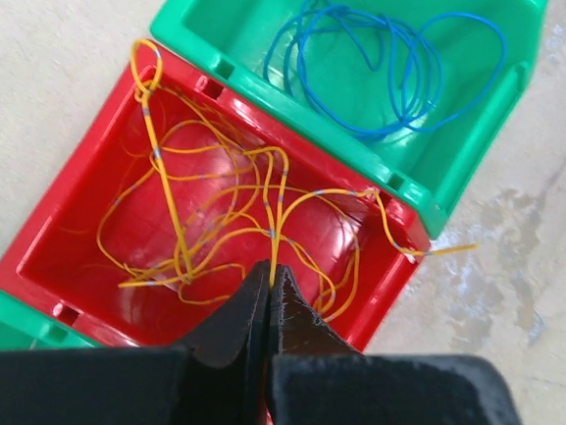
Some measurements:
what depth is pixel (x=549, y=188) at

about 26.4 cm

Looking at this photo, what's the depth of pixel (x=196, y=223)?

about 23.7 cm

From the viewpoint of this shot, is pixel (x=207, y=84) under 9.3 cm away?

no

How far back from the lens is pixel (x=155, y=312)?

about 22.4 cm

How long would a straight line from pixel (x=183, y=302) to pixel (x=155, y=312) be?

about 1.9 cm

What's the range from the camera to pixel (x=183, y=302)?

about 23.7 cm

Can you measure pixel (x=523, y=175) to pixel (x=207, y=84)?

about 22.6 cm

